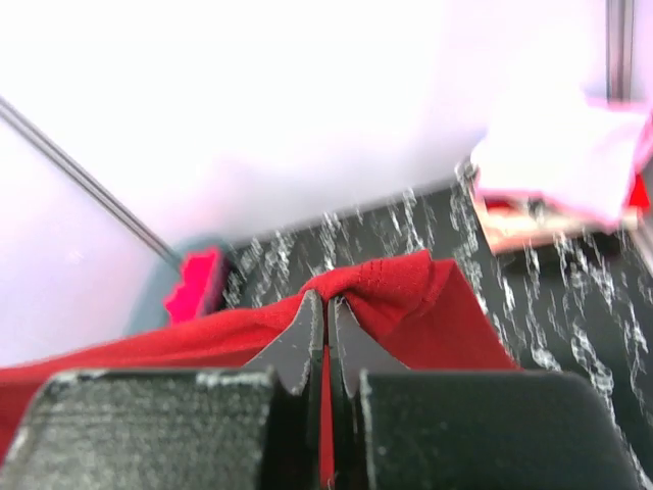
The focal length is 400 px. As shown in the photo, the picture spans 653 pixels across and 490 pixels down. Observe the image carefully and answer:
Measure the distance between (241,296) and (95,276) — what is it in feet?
1.237

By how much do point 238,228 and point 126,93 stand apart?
0.441 m

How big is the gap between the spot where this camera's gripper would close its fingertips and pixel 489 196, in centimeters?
63.2

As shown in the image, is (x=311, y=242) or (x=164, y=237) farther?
(x=164, y=237)

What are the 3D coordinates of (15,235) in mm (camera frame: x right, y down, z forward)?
(-692, -31, 868)

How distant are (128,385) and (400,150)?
908 millimetres

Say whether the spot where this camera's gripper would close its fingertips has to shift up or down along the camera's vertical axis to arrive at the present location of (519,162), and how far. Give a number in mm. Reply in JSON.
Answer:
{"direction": "up", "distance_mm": 167}

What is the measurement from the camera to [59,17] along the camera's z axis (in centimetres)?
73.9

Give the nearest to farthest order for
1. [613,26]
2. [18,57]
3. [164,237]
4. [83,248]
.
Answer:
[613,26] → [18,57] → [83,248] → [164,237]

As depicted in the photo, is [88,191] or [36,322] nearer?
[36,322]

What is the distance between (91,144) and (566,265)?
1061mm

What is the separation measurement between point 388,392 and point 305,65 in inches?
32.32

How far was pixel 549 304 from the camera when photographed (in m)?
0.647

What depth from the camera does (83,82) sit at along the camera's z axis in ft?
2.738

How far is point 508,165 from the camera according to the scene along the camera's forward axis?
0.682m

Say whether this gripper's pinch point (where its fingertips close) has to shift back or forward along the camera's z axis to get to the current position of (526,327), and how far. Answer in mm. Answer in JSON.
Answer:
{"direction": "forward", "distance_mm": 491}

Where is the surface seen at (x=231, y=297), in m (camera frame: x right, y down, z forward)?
(-0.260, 0.125, 1.043)

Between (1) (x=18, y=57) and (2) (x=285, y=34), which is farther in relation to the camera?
(1) (x=18, y=57)

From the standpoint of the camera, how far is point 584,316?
23.98 inches

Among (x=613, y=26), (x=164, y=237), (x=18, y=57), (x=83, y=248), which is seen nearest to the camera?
(x=613, y=26)

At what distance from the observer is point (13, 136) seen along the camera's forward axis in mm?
907

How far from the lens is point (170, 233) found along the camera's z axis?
3.894ft

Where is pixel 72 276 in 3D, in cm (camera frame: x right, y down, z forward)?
(-62.6, 6.5, 96.1)

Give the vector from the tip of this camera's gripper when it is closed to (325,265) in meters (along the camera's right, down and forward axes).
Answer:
(-0.009, 0.020, 0.805)

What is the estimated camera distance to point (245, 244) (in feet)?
3.860

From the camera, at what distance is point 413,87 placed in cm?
77.8

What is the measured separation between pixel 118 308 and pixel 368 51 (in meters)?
0.879
